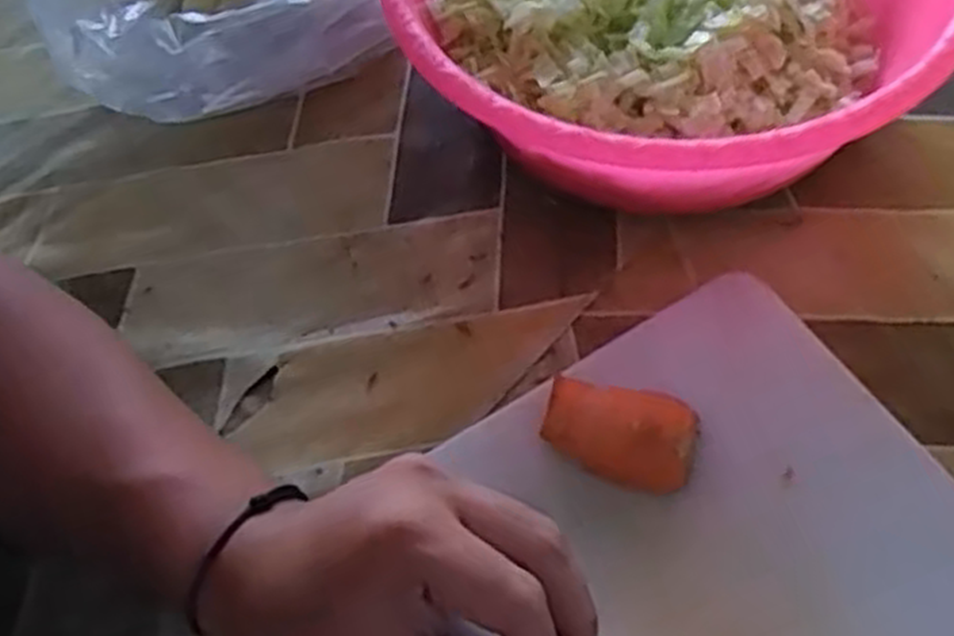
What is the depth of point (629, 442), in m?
0.329
